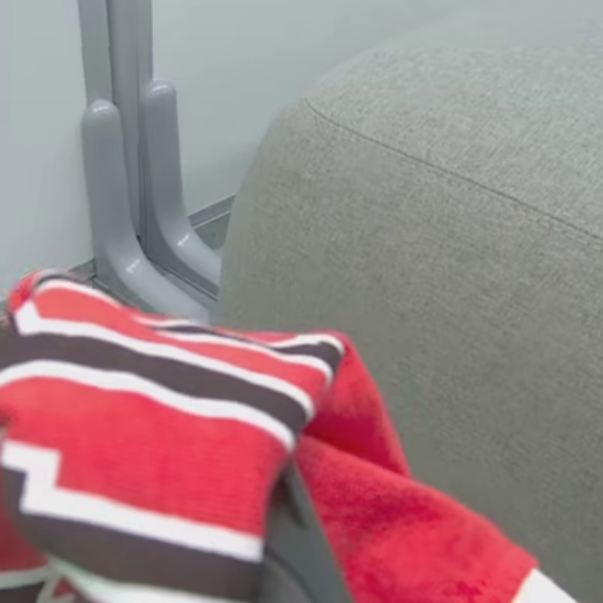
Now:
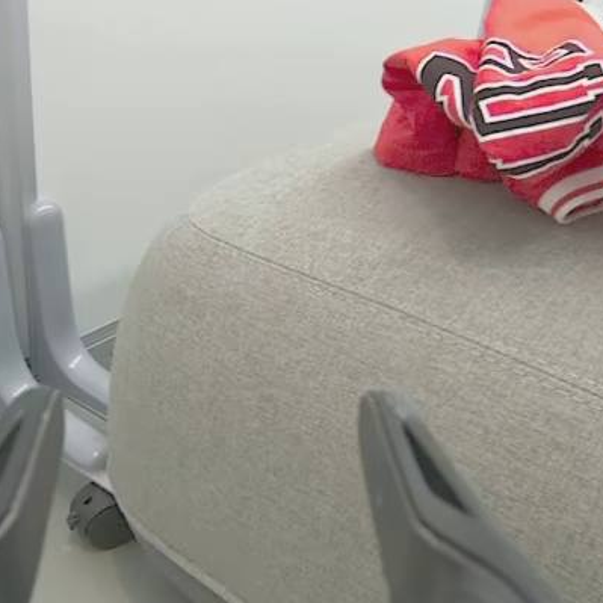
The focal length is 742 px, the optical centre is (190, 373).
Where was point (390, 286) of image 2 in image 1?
[505, 174]
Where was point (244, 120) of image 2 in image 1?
out of view
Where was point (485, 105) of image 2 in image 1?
moved
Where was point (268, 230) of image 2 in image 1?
[387, 116]
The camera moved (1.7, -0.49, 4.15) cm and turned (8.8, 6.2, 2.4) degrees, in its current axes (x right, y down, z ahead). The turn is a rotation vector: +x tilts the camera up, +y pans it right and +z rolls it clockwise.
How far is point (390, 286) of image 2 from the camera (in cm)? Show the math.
Same point in image 1: (505, 174)
Lens distortion: small
With the camera's turn undone = (505, 174) rotated by (-8.8, -6.2, -2.4) degrees = (401, 287)
Disparity in x = 401 - 390 = 11 px
Pixels from centre = 401 - 190 = 211 px
Depth = (focal length * move right - pixels from centre * move ahead) / disparity = (742 * 1.7 - 211 * 4.15) / 11 = (1261.4 - 875.65) / 11 = 385.75 / 11 = 35.1 cm
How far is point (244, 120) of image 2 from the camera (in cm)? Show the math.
Same point in image 1: out of view, so can't triangulate
Depth by eye: about 84.0 cm
